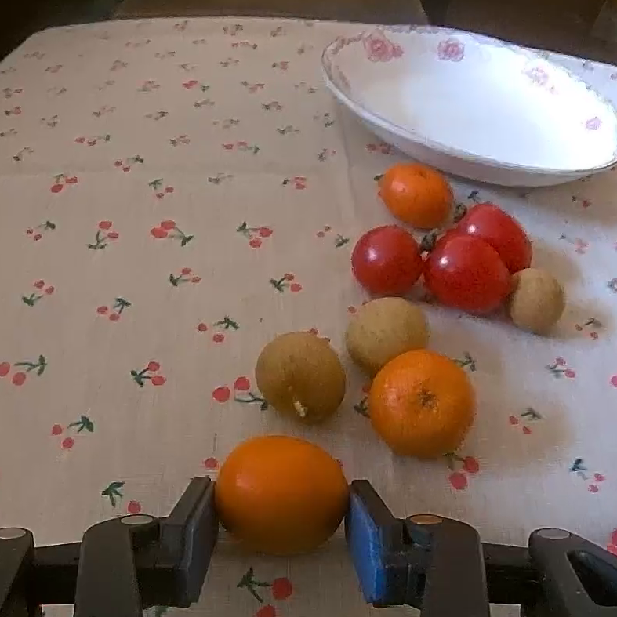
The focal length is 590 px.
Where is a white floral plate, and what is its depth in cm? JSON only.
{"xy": [484, 110], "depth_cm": 33.6}
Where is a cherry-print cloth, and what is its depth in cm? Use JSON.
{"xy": [32, 336], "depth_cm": 20.7}
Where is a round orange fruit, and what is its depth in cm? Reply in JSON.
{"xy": [280, 495], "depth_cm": 13.7}
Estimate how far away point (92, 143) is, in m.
0.289
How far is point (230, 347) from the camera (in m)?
0.213
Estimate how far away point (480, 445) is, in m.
0.195
